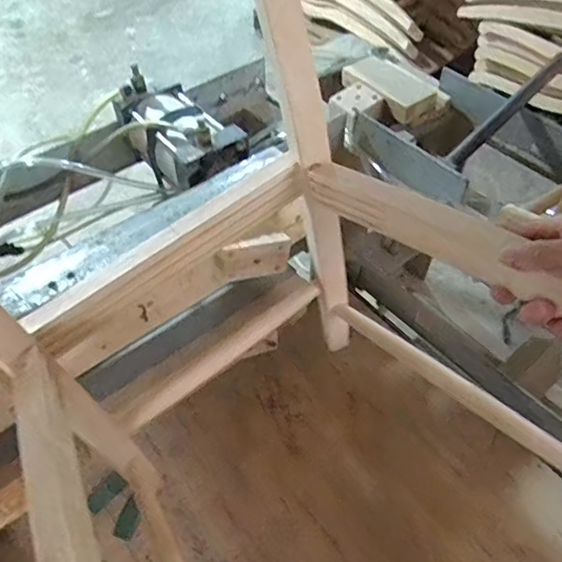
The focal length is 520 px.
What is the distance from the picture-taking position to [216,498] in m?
0.861

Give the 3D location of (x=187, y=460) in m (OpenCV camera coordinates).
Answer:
(-0.166, 0.318, 0.912)

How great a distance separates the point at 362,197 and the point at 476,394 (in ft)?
0.905

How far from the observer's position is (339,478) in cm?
88.2

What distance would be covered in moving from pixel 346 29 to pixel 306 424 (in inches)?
80.45

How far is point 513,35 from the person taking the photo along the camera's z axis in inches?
74.06

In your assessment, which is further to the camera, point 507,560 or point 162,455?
point 162,455

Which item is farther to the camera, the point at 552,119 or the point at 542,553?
the point at 552,119

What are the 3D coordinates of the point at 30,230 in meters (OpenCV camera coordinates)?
(-0.459, -0.092, 0.945)

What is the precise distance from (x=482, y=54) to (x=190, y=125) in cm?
174.1

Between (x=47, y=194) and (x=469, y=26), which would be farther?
(x=469, y=26)

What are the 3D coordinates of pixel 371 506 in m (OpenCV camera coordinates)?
(0.151, 0.375, 0.856)

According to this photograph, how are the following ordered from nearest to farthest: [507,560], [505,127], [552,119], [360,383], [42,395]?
[42,395] < [507,560] < [505,127] < [360,383] < [552,119]

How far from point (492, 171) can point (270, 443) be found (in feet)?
4.732

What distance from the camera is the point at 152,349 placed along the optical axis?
80.8cm

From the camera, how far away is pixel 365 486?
2.872 ft

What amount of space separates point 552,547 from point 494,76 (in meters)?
1.843

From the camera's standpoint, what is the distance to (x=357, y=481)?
880 millimetres

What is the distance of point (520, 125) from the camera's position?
2.884 ft

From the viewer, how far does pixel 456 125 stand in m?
0.991

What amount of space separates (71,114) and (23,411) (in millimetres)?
2381

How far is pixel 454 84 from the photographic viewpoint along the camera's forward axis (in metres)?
0.990

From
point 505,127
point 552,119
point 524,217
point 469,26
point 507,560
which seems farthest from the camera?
point 469,26
